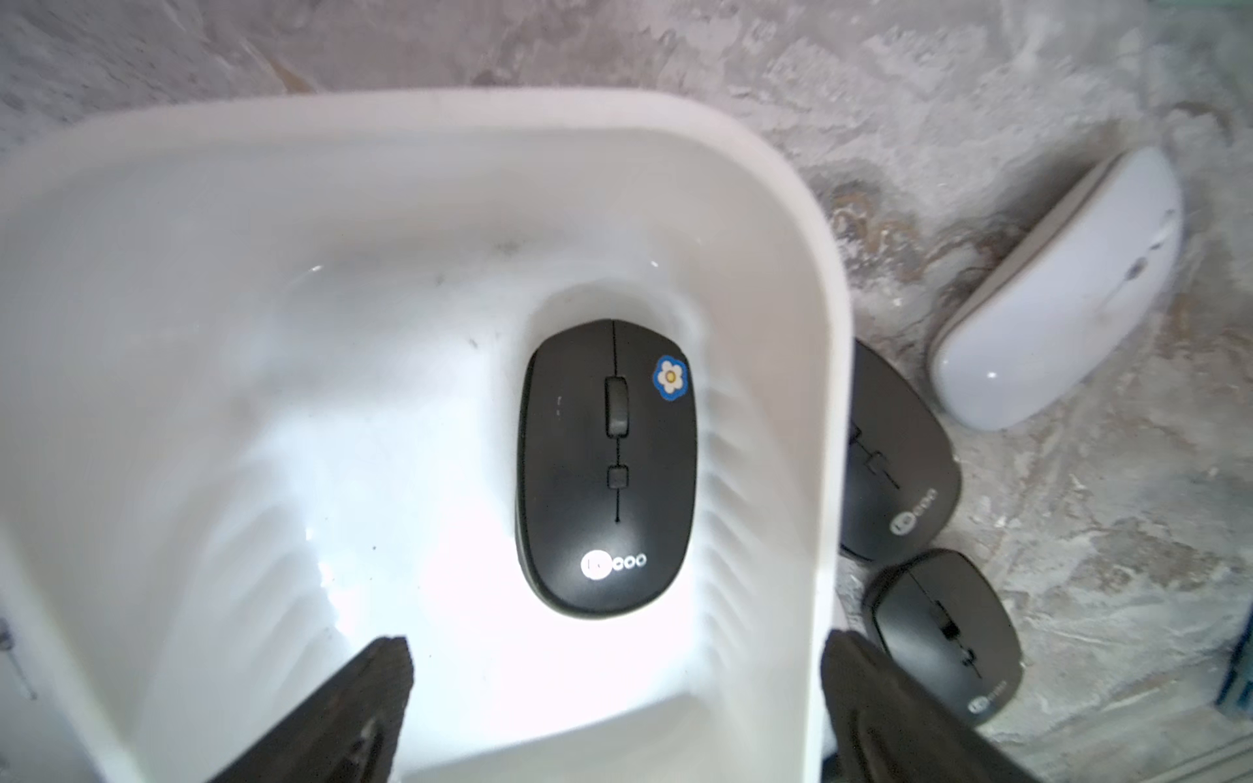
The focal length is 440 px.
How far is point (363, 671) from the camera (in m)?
0.078
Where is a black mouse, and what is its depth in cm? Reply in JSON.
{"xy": [607, 428], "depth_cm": 13.0}
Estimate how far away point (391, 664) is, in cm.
8.7
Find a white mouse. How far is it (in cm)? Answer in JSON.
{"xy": [1077, 284], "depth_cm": 15.3}
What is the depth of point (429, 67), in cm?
11.9
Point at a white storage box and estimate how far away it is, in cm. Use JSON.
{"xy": [289, 278], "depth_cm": 12.3}
